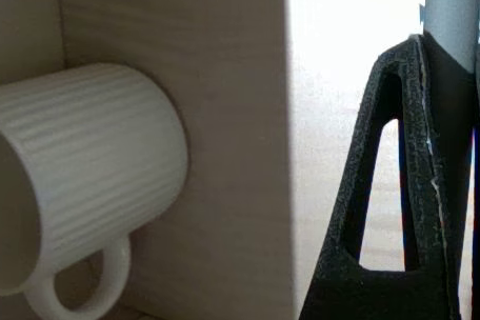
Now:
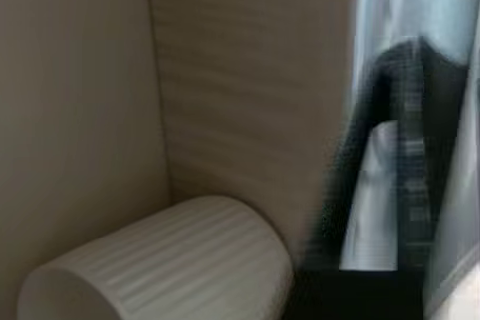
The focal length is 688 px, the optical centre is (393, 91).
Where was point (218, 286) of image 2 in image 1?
[112, 137]
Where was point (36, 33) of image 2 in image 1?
out of view
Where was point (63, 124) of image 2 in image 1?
out of view
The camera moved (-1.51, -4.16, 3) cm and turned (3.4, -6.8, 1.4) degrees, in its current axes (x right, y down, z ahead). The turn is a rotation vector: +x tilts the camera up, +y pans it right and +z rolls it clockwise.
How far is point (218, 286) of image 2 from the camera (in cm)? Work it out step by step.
In image 1: (112, 137)
Lens distortion: small
Without the rotation = (112, 137) rotated by (-3.4, 6.8, -1.4) degrees = (204, 181)
Disparity in y = 181 - 286 = -105 px
Pixels from centre = 181 - 91 = 90 px
Depth = (focal length · move down - pixels from centre · move ahead) / disparity = (688 · (-4.16) - 90 · 3) / (-105) = (-2862.08 - 270) / (-105) = -3132.08 / (-105) = 29.8 cm
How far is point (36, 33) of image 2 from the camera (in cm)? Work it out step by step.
In image 1: out of view, so can't triangulate
Depth ≈ 30.1 cm
